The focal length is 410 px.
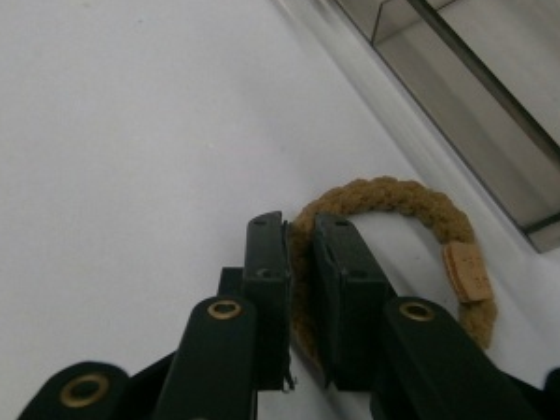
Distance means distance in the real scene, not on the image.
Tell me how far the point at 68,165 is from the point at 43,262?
31mm

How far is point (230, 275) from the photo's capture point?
0.274 ft

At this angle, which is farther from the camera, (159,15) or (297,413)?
(159,15)

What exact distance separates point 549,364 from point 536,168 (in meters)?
0.049

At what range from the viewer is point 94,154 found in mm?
125

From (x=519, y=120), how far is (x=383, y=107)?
0.136 ft

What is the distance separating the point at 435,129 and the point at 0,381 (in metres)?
0.142

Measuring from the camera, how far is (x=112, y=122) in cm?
12.8

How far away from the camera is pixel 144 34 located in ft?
0.454

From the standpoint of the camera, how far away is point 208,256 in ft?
0.373

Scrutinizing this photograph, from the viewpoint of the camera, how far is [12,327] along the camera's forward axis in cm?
10.9

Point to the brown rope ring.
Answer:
[406, 202]

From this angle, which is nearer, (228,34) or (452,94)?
(452,94)

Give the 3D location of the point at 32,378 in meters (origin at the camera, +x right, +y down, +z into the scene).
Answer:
(-0.067, 0.045, 0.105)

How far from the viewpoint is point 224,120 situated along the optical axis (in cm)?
12.7

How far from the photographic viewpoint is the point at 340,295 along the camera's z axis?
0.230 feet

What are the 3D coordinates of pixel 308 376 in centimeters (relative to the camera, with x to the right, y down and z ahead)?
(0.7, 4.1, 10.0)

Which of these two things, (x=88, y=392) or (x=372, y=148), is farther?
(x=372, y=148)
